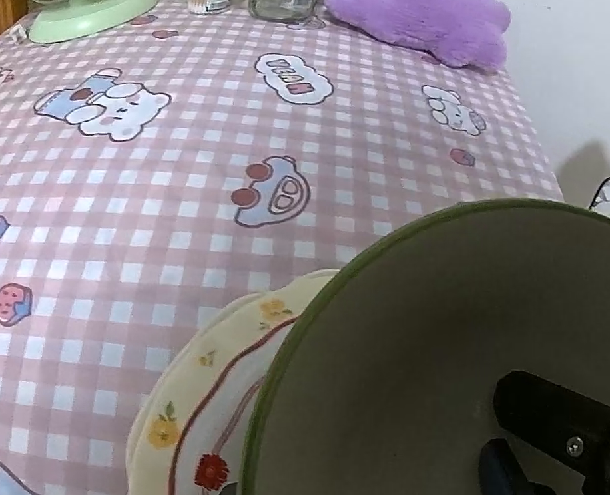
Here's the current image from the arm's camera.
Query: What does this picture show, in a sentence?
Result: It shows a close view of a green-rimmed bowl and a flower-decorated plate on a pink checked tablecloth, with a fuzzy purple item at the back.
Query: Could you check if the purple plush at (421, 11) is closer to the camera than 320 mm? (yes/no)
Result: No
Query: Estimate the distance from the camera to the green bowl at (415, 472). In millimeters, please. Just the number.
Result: 91
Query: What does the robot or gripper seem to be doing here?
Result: It seems to be handling a green-rimmed bowl over or near a floral plate.
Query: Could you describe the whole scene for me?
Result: A table is covered with a pink and white checked cloth printed with cartoon bears, a car and a cloud. A large round bowl-like object with a green rim fills the lower right, in front of a cream plate with a floral pattern, and dark gripper parts show at the edge. At the back are a fuzzy purple item, a clear glass container and a pale green round base.
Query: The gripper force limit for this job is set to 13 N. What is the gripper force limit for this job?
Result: The gripper force limit is 13 N.
